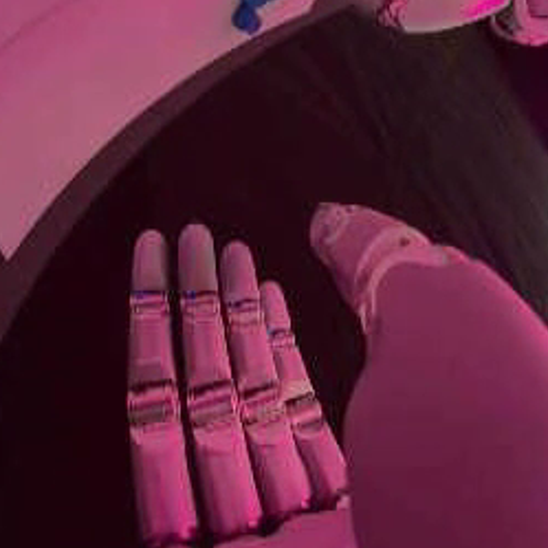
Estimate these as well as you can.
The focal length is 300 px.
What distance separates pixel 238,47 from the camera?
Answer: Pixel 238,47 sits 300 millimeters from the camera.
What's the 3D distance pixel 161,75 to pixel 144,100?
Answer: A string stretched from pixel 161,75 to pixel 144,100 would measure 20 millimeters.
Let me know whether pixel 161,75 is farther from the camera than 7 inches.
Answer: yes
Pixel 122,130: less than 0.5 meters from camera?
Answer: yes
